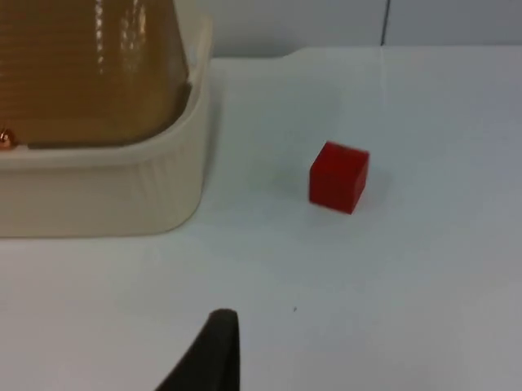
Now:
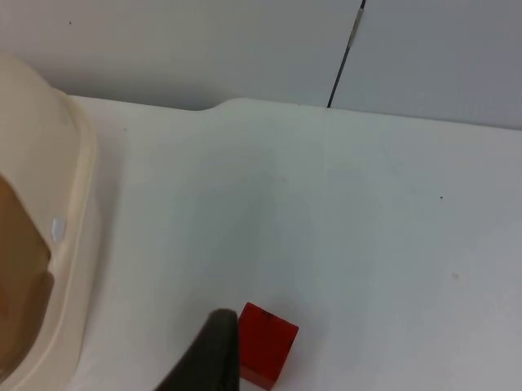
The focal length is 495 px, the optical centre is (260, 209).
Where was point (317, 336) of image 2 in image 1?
[386, 181]
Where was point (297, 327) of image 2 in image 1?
[368, 154]
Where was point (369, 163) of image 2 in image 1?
[419, 78]
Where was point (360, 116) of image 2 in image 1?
[408, 51]
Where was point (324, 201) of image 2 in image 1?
[383, 102]
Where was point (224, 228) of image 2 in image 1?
[303, 122]
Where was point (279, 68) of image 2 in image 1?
[338, 12]
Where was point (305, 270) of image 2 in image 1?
[372, 143]
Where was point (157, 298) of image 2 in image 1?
[255, 164]
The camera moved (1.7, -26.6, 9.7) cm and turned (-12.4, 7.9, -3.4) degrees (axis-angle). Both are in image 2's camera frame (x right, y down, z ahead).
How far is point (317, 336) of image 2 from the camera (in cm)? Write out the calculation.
Match in image 1: (386, 181)
Lens distortion: small
Corrected for the turn = (386, 181) rotated by (12.4, -7.9, 3.4) degrees = (323, 78)
Parallax in y = 78 - 336 = -258 px
Pixels from centre = 78 - 209 = -131 px
Depth = (focal length · move down - pixels from centre · move ahead) / parallax = (495 · (-26.6) - (-131) · 9.7) / (-258) = (-13167 - (-1270.7)) / (-258) = -11896.3 / (-258) = 46.1 cm
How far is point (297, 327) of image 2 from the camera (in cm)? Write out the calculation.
Match in image 1: (368, 154)
Lens distortion: small
Corrected for the turn = (368, 154) rotated by (12.4, -7.9, 3.4) degrees = (308, 48)
Parallax in y = 48 - 327 = -279 px
Pixels from centre = 48 - 209 = -161 px
Depth = (focal length · move down - pixels from centre · move ahead) / parallax = (495 · (-26.6) - (-161) · 9.7) / (-279) = (-13167 - (-1561.7)) / (-279) = -11605.3 / (-279) = 41.6 cm
